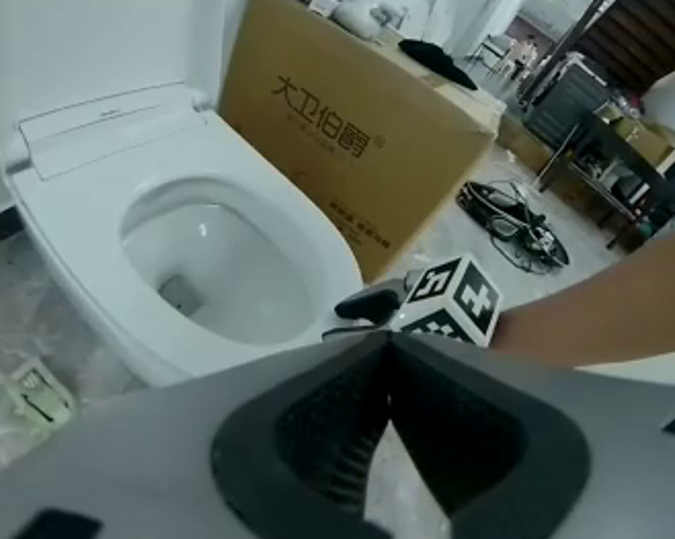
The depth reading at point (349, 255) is 52.1 centimetres.
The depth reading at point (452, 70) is 87.8 centimetres.
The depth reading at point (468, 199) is 169.5 centimetres.
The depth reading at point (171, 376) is 35.2 centimetres.
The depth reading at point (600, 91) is 208.5 centimetres.
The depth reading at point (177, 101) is 49.6 centimetres.
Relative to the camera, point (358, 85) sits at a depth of 69.5 centimetres.
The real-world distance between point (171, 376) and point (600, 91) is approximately 378.0 centimetres.
